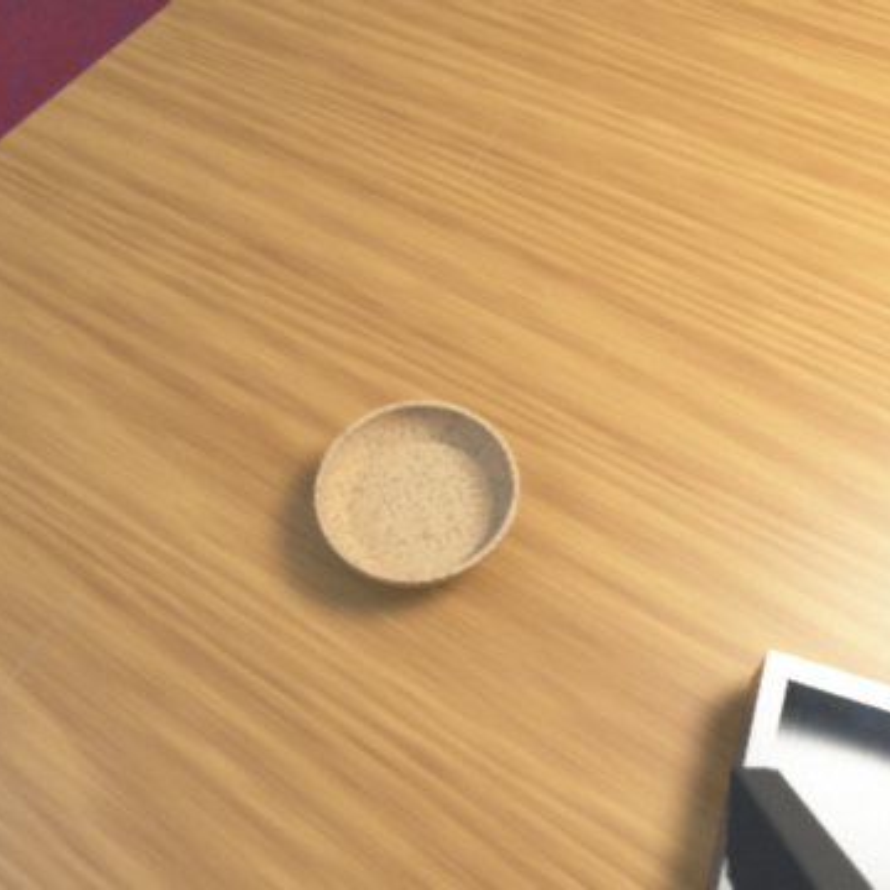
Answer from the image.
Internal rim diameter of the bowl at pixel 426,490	86 mm
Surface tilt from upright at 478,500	90°
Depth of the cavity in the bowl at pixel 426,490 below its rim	18 mm
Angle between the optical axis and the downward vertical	31°
